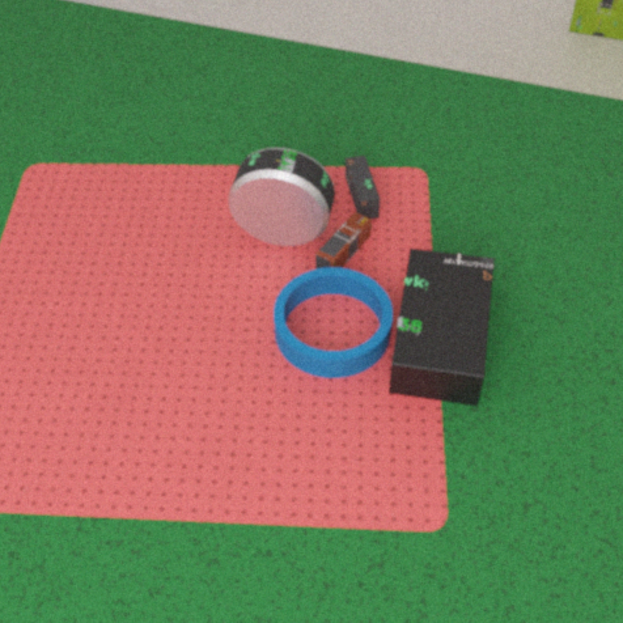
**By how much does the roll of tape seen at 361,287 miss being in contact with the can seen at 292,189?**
0.04 metres

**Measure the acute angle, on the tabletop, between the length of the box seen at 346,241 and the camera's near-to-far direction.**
35 degrees

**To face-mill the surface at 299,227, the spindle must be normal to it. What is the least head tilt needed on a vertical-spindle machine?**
90 degrees

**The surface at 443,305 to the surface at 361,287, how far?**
0.07 metres

